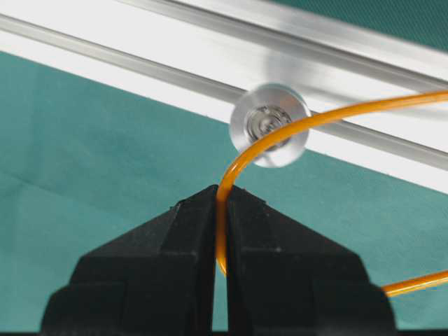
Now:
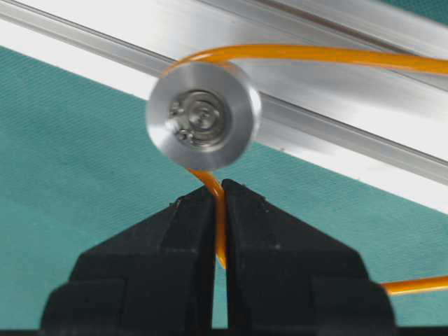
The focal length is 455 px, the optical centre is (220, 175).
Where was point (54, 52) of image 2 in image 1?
[140, 85]
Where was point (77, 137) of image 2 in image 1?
[150, 152]
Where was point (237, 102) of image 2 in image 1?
[295, 115]
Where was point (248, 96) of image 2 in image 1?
[303, 110]
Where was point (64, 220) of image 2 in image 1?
[138, 223]
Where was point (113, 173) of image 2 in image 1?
[180, 180]
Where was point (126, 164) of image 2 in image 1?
[191, 172]
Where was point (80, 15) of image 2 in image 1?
[161, 56]
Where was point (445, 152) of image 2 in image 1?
out of view
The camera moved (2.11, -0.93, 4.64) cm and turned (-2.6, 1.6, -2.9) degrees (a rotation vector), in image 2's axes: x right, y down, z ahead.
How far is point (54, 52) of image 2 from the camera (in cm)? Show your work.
In image 1: (140, 85)
Lens distortion: small
Without the rotation = (140, 85) rotated by (2.6, -1.6, 2.9) degrees = (131, 58)
Parallax in x = 131 − 54 = 77 px
Pixels from centre = 131 − 220 = -89 px
Depth = (focal length × move right − pixels from centre × move ahead) ÷ parallax = (455 × 2.11 − (-89) × 4.64) ÷ 77 = (960.05 − (-412.96)) ÷ 77 = 1373.01 ÷ 77 = 17.8 cm
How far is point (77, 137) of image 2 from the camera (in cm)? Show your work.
In image 1: (150, 152)
Lens distortion: small
Without the rotation = (150, 152) rotated by (2.6, -1.6, 2.9) degrees = (138, 127)
Parallax in x = 138 − 77 = 61 px
Pixels from centre = 138 − 220 = -82 px
Depth = (focal length × move right − pixels from centre × move ahead) ÷ parallax = (455 × 2.11 − (-82) × 4.64) ÷ 61 = (960.05 − (-380.48)) ÷ 61 = 1340.53 ÷ 61 = 22.0 cm
